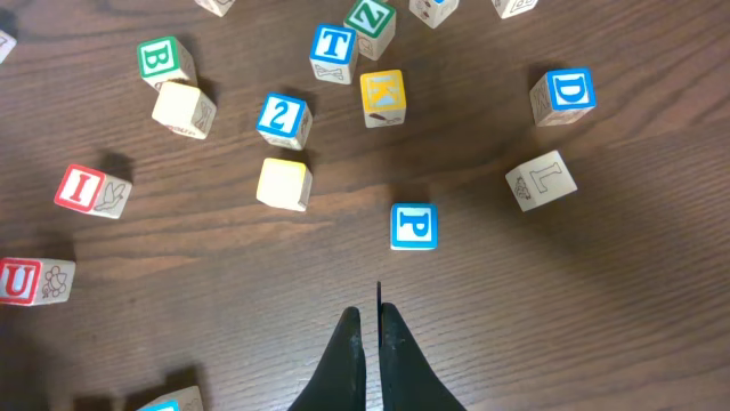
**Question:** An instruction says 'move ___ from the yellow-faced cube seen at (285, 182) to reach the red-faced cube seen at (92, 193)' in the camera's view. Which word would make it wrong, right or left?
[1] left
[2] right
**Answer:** [2] right

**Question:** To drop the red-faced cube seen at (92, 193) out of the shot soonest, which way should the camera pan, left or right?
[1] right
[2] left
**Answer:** [1] right

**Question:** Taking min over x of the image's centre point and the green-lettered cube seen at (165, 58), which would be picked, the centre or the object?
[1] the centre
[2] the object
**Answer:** [2] the object

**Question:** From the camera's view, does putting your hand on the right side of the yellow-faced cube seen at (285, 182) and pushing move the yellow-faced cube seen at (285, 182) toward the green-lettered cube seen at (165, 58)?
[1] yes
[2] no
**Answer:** [1] yes

